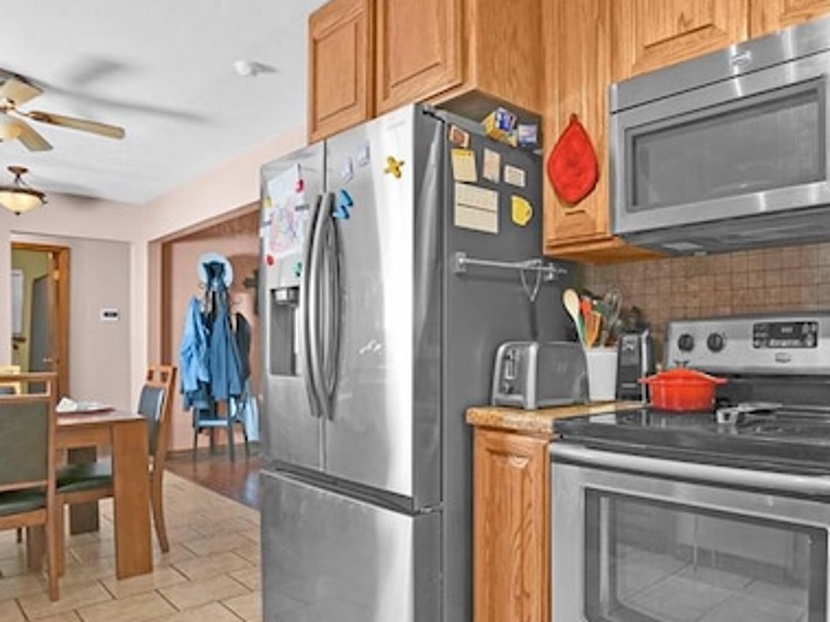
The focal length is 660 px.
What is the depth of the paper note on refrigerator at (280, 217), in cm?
235.5
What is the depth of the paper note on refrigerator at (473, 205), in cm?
200.0
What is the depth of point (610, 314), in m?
2.234
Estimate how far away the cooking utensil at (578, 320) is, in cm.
216.0
